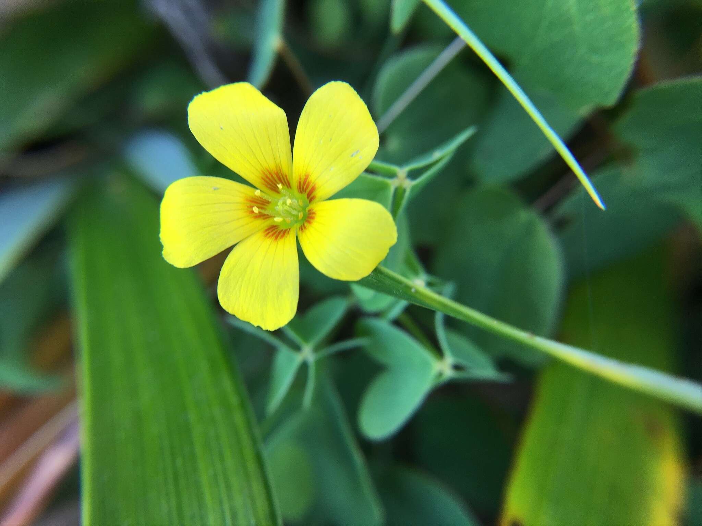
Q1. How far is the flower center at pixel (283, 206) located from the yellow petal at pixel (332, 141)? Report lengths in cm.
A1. 0.9 centimeters

